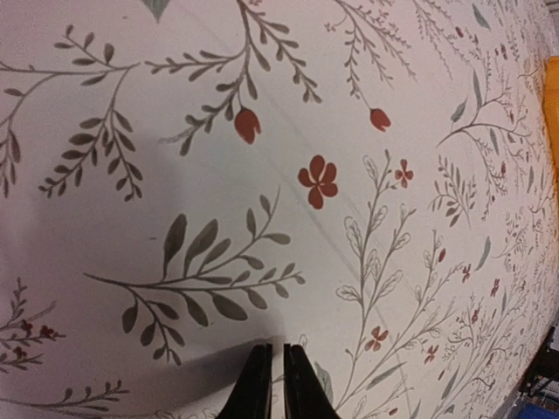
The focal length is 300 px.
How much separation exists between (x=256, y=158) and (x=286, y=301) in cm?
4.9

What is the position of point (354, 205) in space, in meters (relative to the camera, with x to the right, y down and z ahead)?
(0.029, 0.000, 0.108)

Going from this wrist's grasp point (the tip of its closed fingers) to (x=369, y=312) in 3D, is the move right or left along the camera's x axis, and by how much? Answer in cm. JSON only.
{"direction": "right", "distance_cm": 3.9}

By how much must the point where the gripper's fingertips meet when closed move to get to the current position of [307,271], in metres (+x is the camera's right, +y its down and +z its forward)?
(0.010, -0.029, 0.007)

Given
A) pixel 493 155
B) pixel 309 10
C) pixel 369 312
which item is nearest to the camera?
pixel 309 10

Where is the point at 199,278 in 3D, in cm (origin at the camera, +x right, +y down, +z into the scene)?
(-2.3, 2.1, 8.4)

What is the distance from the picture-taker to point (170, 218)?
0.258 feet

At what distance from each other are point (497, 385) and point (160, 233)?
0.42m

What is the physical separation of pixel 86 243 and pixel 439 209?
150mm

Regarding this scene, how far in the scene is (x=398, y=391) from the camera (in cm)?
13.8

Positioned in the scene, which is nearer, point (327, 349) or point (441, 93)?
point (327, 349)

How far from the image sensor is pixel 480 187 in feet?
0.52

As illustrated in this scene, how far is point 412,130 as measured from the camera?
0.398ft

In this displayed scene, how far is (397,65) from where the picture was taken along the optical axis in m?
0.12

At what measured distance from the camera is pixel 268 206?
0.302 feet

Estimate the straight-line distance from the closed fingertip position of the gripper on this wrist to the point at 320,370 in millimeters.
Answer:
28

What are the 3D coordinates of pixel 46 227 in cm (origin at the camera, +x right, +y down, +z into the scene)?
(-6.1, 0.6, 6.3)

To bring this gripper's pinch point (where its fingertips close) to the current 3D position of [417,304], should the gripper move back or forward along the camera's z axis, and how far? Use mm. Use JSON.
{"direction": "forward", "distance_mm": 41}

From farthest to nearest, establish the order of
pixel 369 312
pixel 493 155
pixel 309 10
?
pixel 493 155 → pixel 369 312 → pixel 309 10

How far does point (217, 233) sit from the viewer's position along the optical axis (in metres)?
0.09

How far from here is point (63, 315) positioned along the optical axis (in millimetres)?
65

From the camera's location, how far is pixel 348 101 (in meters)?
0.10

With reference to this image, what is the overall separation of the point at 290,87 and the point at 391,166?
2.12 inches

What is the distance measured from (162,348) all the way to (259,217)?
0.05 m

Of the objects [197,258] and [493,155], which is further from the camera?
[493,155]

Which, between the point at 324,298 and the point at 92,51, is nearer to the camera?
the point at 92,51

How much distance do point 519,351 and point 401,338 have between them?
339mm
